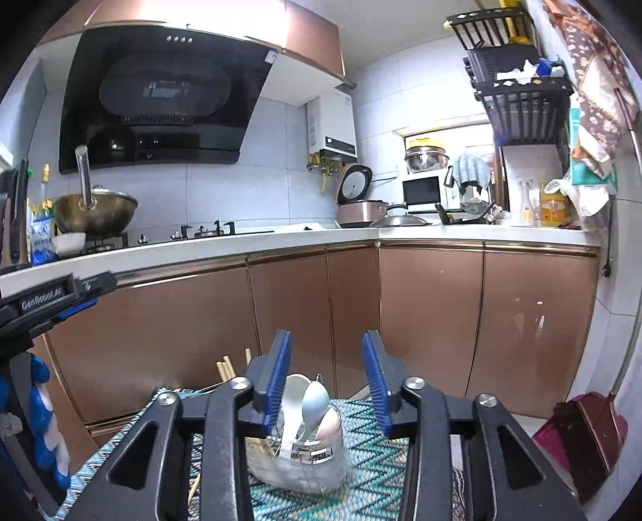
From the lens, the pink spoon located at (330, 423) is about 9.0in away.
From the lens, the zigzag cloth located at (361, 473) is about 10.5in away.
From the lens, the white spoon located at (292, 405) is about 10.3in away.
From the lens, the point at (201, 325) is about 21.3in away.
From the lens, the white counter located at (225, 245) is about 22.3in away.
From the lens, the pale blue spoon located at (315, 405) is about 9.2in away.
